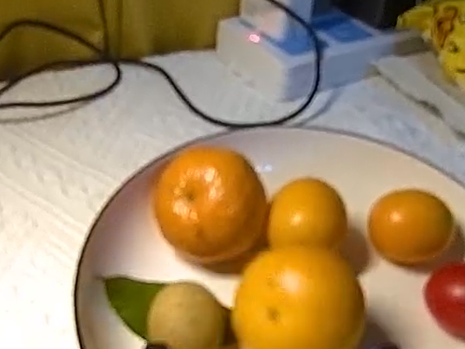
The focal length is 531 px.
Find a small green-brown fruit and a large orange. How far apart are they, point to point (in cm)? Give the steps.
Small green-brown fruit: at (188, 325), depth ≈ 16.7 cm
Large orange: at (297, 312), depth ≈ 14.8 cm
Difference in the image plane ≈ 3.5 cm
Depth difference = 16.7 − 14.8 = 1.9 cm
Distance = √(difference in the image plane² + depth difference²) = √(3.5² + 1.9²) = 4.0 cm
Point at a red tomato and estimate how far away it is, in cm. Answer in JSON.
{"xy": [457, 299], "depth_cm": 18.8}
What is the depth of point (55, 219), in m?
0.224
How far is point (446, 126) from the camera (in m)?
0.312
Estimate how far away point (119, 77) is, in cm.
31.1
